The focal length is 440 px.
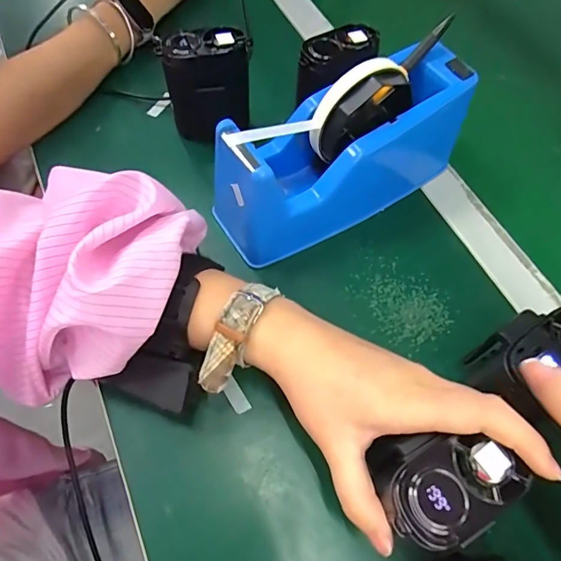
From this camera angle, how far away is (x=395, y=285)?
33.7 centimetres

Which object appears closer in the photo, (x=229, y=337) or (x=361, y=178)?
(x=229, y=337)

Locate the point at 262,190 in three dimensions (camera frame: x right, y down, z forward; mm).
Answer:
(-12, -58, 281)

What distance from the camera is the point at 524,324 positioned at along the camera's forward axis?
9.83 inches

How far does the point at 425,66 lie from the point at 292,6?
53.0 cm

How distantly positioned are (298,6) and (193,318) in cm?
71.5

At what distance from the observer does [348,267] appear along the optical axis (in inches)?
13.43

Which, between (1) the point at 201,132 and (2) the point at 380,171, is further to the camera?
(1) the point at 201,132

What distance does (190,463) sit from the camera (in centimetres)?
30.0

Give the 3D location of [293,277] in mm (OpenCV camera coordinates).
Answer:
(11, -2, 340)

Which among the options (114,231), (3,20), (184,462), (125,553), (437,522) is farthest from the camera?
(3,20)

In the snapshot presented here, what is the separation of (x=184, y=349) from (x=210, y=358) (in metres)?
0.026

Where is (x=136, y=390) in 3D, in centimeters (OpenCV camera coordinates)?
(-8.4, 6.4, 25.4)

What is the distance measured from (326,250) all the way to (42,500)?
33.9 cm

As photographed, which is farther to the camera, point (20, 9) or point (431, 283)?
point (20, 9)

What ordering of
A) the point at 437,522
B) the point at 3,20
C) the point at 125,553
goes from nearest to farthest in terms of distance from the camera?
the point at 437,522, the point at 125,553, the point at 3,20

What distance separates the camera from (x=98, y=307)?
218 mm

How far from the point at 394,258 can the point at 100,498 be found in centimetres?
33.2

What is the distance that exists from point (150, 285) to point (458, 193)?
0.281 meters

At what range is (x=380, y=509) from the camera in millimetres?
209

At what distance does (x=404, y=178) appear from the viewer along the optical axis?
0.361m

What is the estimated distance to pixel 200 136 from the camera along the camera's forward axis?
1.289 feet

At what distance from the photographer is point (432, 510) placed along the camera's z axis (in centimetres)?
19.1
